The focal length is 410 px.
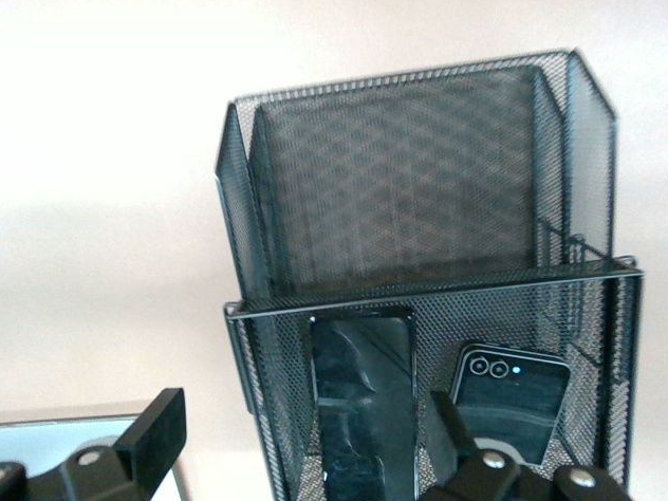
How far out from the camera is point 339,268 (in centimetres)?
40.2

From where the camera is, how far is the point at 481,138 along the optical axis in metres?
0.36

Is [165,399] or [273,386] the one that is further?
[273,386]

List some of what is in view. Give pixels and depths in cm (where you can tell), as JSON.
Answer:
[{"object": "mesh basket", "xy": [419, 156]}, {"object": "folded black phone", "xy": [509, 397], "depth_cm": 27.4}, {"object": "slim black phone", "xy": [363, 404], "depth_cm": 28.5}]

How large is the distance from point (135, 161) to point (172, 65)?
0.10 meters

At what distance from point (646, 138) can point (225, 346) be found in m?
0.45

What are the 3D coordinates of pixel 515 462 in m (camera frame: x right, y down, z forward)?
(0.047, 0.055, 0.105)

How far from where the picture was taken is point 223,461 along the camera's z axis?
1.560ft

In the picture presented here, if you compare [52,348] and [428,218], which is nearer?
[428,218]

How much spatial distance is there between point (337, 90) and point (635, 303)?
0.27 meters

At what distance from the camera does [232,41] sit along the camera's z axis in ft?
1.16

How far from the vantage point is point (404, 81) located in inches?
13.52

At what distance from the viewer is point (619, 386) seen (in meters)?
0.27

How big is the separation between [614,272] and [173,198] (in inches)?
14.25

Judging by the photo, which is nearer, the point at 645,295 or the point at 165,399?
the point at 165,399

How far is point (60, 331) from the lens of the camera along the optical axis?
444mm

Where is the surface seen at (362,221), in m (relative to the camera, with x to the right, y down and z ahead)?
(0.027, -0.028, 0.388)

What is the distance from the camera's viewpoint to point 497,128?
0.36 meters
